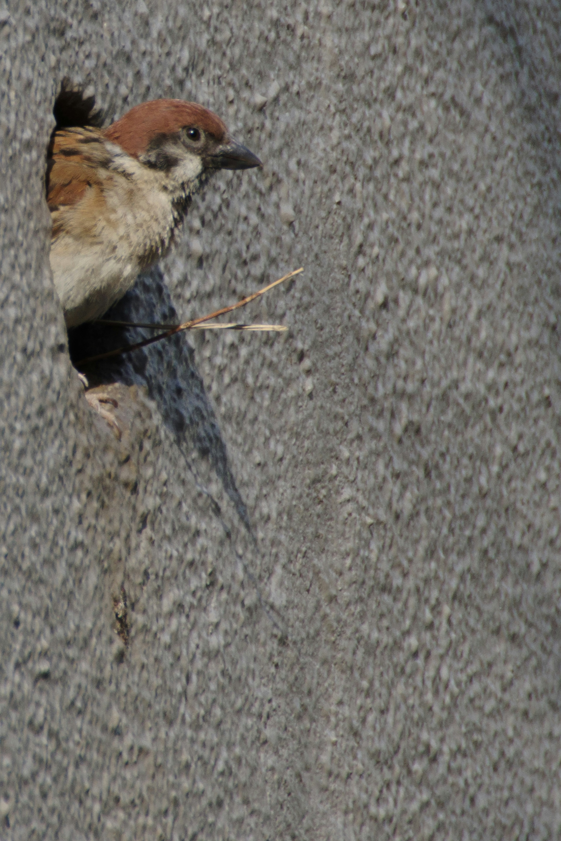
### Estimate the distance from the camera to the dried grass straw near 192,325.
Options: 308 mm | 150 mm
308 mm

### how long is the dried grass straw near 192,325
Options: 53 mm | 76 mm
53 mm

